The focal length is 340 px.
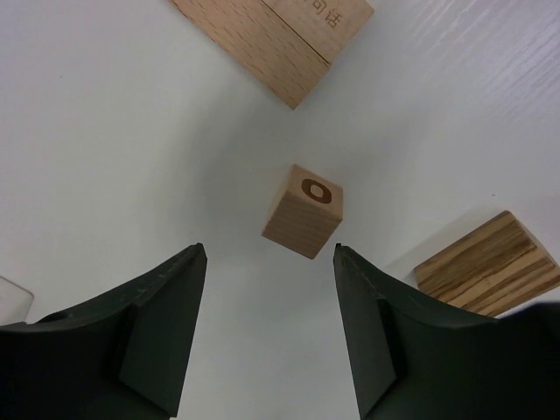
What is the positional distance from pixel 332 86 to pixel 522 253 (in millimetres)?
113

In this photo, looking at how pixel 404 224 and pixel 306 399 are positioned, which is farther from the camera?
pixel 306 399

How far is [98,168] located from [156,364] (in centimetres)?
14.4

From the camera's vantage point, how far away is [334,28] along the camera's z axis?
130 millimetres

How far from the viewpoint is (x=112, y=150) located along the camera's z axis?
0.627ft

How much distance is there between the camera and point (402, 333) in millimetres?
67

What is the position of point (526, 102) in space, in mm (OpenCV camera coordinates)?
(104, -46, 145)

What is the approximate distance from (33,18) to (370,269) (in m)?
0.187

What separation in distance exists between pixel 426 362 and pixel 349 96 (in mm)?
126

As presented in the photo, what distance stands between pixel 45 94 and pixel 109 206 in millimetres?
70

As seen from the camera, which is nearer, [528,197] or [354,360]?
[354,360]

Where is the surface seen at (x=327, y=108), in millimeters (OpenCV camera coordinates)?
(21, -48, 160)

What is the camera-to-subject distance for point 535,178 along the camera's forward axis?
161 millimetres

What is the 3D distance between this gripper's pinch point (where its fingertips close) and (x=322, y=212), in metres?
0.031

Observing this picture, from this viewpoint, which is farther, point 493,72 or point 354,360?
point 493,72

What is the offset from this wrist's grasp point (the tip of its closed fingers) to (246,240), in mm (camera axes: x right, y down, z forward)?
(-16, 0, 61)

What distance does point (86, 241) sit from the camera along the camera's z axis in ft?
0.766

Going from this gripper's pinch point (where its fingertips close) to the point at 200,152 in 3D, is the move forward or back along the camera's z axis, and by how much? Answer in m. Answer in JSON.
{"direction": "forward", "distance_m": 0.034}

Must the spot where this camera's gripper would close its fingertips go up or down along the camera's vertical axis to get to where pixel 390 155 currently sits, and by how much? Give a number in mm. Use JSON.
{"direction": "up", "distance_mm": 45}

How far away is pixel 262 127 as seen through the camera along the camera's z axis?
17.0 centimetres

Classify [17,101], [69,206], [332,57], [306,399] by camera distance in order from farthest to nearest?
1. [306,399]
2. [69,206]
3. [17,101]
4. [332,57]

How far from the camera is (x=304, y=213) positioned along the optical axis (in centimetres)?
15.8

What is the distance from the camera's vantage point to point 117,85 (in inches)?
6.69

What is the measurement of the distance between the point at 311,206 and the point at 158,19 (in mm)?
108

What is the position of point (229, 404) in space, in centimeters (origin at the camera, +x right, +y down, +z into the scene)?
(-5.0, 18.2, 31.9)

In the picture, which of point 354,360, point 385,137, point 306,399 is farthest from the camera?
point 306,399

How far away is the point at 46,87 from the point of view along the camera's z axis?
17.6 cm
